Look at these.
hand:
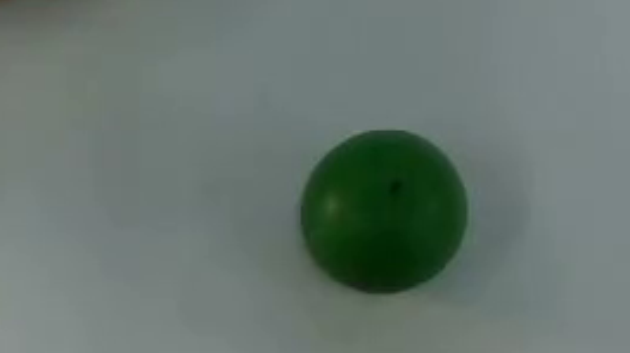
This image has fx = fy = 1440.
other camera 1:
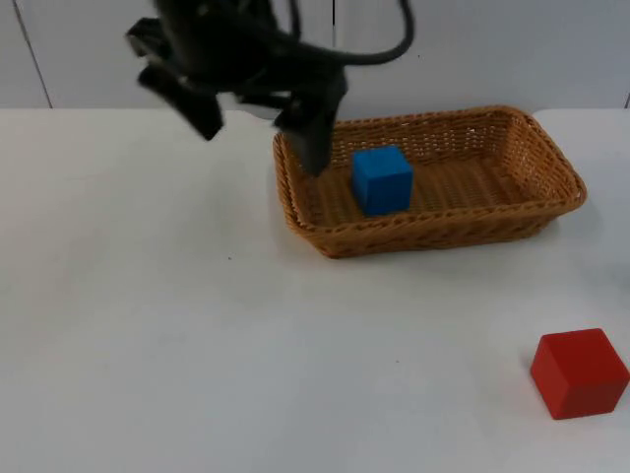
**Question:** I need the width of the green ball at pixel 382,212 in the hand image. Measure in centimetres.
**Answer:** 4.4 centimeters

